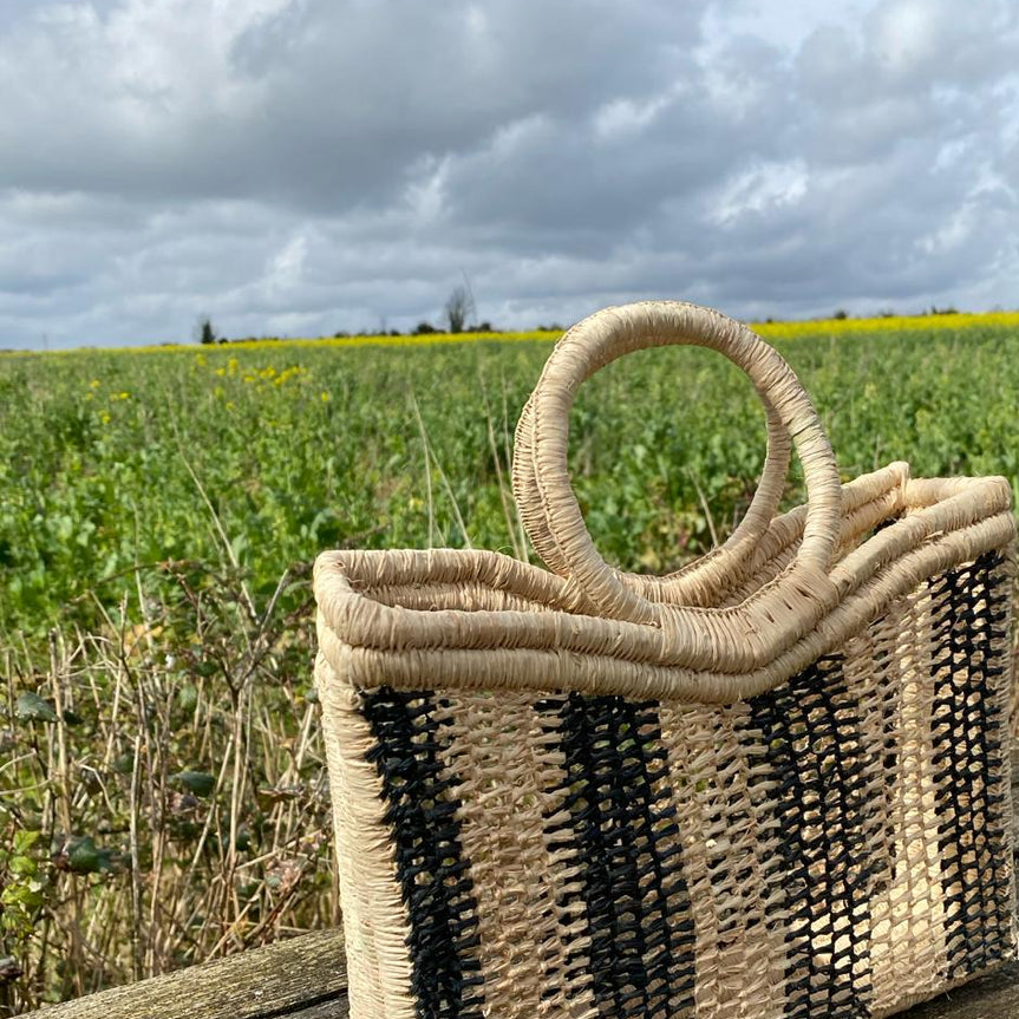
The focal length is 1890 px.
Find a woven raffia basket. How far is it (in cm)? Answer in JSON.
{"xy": [661, 781], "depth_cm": 80.7}
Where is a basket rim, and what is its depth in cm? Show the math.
Location: (683, 634)
Edges: (324, 651), (1010, 541)
Span in the image = √((1010 - 324)² + (651 - 541)²) = 695 px
True span ≈ 29.6 cm
Distance = focal length × true span / span in the image = 1890 × 29.6 / 695 = 80.5 cm
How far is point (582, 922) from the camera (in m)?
0.80
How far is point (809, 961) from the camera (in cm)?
87.0
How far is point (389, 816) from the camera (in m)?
0.75
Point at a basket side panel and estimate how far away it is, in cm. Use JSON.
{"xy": [376, 933], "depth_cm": 76.6}
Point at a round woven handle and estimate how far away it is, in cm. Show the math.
Location: (557, 491)
Edges: (516, 456), (835, 463)
Span in the image = √((835 - 516)² + (463 - 456)²) = 319 px
True span ≈ 13.6 cm
Distance = focal length × true span / span in the image = 1890 × 13.6 / 319 = 80.6 cm
